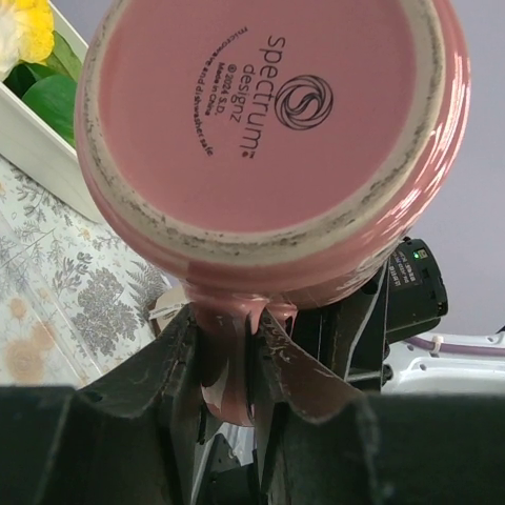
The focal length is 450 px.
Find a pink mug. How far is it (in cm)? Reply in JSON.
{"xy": [270, 118], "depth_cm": 9.1}
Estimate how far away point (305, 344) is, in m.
0.226
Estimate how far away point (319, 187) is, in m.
0.086
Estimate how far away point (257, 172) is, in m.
0.089
